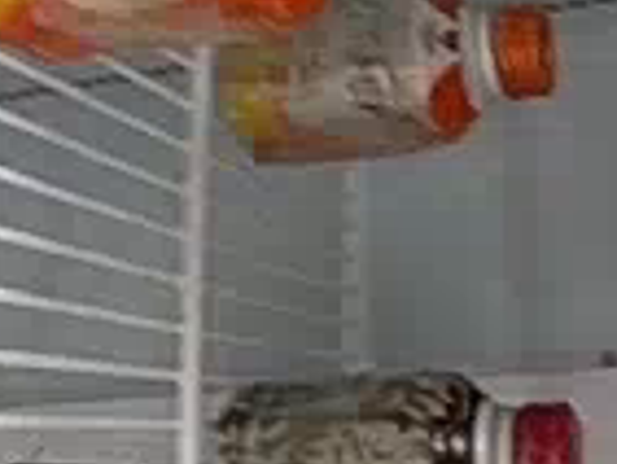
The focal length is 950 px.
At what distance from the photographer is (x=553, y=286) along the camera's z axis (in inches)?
18.98

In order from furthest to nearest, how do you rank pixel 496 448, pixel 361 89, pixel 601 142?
pixel 601 142
pixel 361 89
pixel 496 448

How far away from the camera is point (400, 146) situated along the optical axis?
0.377m

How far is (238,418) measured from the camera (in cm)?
35.5

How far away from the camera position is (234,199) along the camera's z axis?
1.520ft

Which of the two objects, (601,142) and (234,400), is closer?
(234,400)

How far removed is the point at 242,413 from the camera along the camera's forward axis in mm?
355

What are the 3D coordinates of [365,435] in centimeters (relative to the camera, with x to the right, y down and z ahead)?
(2.0, 6.9, 32.8)

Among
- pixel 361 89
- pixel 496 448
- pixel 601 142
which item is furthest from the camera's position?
pixel 601 142

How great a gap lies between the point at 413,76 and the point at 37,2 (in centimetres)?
14.2

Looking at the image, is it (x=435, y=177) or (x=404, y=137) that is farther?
(x=435, y=177)

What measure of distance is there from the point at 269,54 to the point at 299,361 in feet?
0.559

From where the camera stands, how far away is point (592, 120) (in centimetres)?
48.7

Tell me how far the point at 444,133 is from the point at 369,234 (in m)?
0.165

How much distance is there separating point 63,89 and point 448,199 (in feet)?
0.813

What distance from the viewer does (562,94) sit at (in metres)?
0.497

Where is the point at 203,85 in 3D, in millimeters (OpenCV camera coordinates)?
(-39, -57, 377)

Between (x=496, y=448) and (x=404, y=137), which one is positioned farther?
(x=404, y=137)

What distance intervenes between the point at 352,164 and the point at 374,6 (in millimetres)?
175

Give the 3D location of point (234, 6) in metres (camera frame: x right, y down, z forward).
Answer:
(-0.018, -0.058, 0.250)

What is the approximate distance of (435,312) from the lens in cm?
50.6

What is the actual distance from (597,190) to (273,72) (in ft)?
0.651

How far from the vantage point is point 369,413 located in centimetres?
33.3
